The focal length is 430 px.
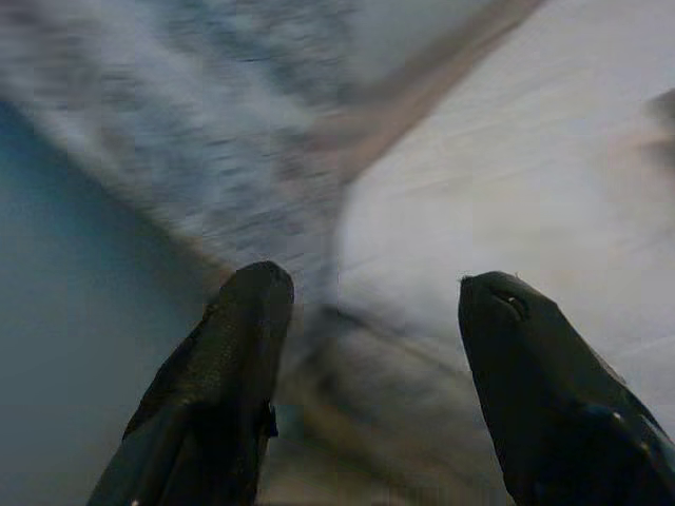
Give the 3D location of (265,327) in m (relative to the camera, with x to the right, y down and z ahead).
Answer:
(-0.013, 0.013, 0.075)

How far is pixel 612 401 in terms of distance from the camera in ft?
0.204

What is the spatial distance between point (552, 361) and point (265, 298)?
49 millimetres

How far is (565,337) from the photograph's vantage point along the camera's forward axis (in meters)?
0.069

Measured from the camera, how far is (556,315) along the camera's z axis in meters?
0.074

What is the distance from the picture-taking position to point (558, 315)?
0.074m

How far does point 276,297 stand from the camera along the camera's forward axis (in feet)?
0.288

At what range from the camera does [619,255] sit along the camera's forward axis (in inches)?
13.23

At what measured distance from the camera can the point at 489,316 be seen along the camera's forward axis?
8.4 cm

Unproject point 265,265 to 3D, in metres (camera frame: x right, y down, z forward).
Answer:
(-0.017, 0.003, 0.097)

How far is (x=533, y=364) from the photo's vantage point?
0.068m

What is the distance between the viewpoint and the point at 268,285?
0.085m

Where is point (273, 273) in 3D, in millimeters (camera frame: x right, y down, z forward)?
(-14, 5, 92)
